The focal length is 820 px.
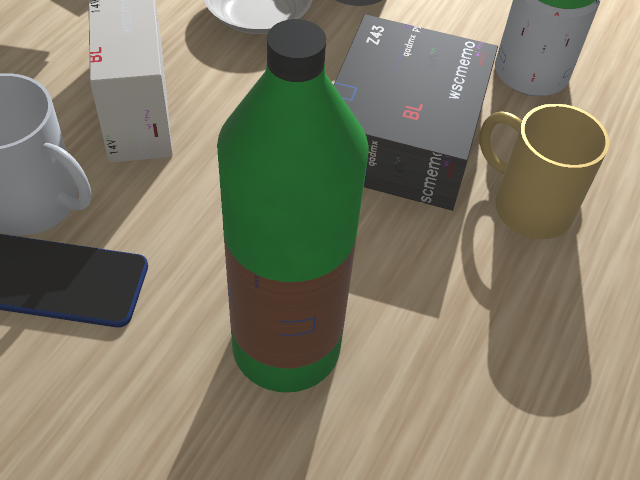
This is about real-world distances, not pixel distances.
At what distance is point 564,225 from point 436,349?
0.172 meters

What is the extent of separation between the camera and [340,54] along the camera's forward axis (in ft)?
2.867

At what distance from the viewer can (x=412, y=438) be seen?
0.618 m

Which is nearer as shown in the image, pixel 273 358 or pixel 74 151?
pixel 273 358

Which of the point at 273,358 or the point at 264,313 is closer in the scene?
the point at 264,313

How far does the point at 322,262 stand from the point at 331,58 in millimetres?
421

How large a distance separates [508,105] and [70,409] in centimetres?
51.6

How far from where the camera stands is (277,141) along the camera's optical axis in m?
0.435

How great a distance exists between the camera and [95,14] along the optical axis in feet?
2.411

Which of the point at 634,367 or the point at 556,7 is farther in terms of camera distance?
the point at 556,7

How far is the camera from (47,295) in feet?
2.191

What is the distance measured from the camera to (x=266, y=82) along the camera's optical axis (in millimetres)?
429

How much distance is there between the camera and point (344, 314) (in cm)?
59.9

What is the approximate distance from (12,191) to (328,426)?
318 millimetres

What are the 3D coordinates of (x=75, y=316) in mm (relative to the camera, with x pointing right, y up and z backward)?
(-197, -62, -658)

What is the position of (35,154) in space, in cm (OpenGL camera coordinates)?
(-22.6, 6.8, -65.0)

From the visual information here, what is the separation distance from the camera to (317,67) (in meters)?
0.415
